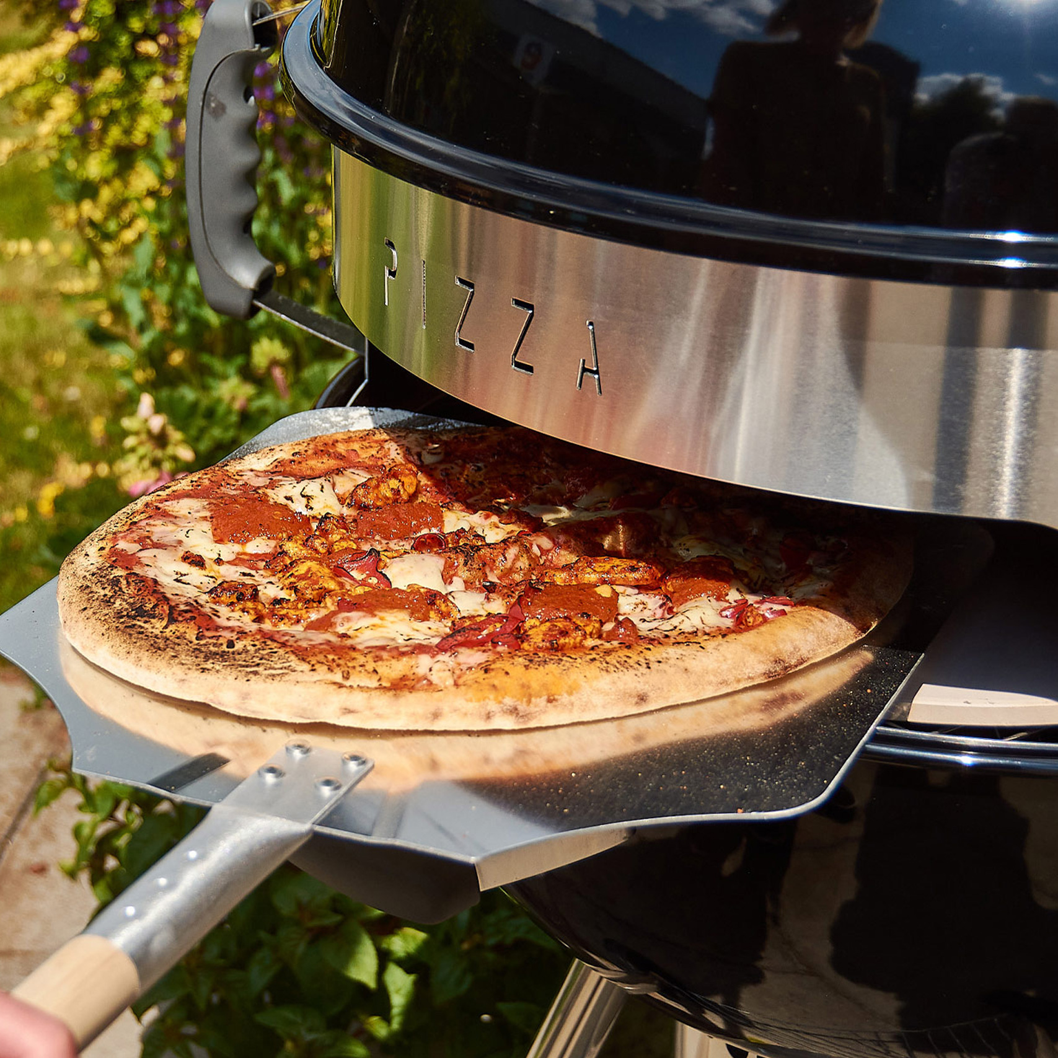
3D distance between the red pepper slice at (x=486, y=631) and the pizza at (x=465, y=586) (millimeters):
43
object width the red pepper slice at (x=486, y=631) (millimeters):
10
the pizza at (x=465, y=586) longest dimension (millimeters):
308
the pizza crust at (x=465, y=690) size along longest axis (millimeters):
261
